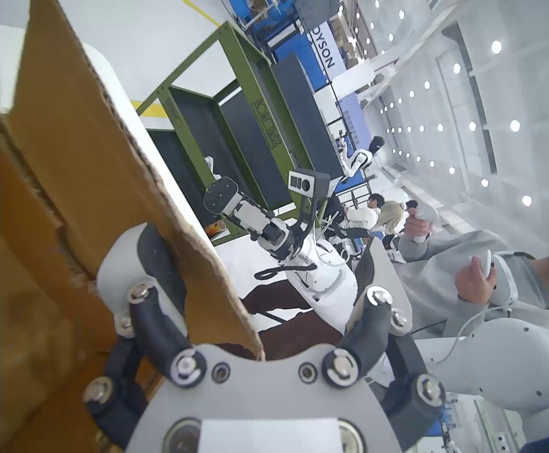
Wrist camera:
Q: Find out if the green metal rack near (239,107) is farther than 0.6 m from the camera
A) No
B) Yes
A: B
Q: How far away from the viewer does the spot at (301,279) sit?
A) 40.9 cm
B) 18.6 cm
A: A
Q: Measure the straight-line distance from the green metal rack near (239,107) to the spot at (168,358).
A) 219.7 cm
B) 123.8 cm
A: B
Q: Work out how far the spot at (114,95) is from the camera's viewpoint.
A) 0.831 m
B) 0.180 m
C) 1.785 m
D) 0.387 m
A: D
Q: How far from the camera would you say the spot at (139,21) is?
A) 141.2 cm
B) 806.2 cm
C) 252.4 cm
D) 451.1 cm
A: A
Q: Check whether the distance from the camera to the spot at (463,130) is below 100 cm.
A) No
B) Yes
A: A
